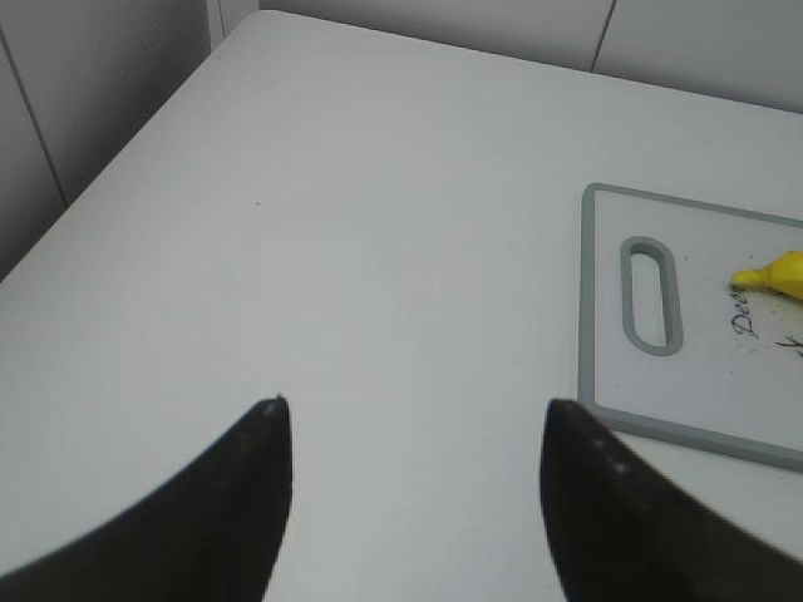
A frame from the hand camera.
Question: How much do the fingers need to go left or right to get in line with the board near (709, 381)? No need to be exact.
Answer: 8 inches right.

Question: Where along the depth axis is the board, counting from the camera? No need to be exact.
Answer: 16 inches.

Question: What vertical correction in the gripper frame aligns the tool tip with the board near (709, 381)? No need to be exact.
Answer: 5 inches down.

